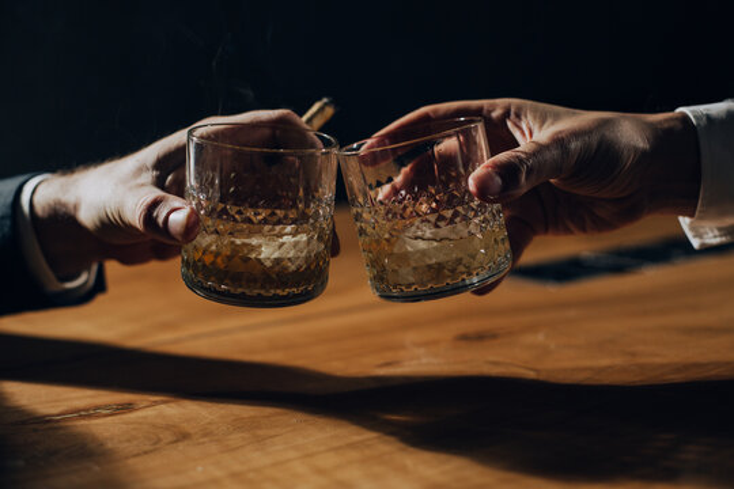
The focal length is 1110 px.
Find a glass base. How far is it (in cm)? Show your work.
Location: (253, 298)
Edges: (184, 283), (317, 296)
Apparent size = √((317 − 184)² + (296 − 283)²) = 134 px
True size ≈ 7.5 cm
Depth = focal length × true size / apparent size = 1110 × 7.5 / 134 = 62.1 cm
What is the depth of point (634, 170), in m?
0.74
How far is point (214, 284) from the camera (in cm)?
62.4
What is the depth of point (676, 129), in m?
0.75
